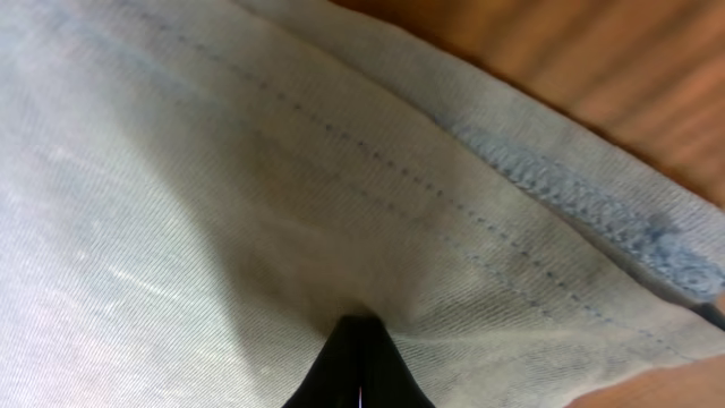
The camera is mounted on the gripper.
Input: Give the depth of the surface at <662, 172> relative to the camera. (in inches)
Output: 2.7 inches.
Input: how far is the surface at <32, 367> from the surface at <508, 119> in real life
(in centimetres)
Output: 14.2 centimetres.
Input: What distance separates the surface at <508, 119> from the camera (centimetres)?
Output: 6.7 centimetres.
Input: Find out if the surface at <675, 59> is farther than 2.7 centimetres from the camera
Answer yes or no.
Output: Yes.
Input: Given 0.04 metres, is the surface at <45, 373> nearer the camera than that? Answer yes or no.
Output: No.
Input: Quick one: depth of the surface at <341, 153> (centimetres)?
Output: 7.1 centimetres.
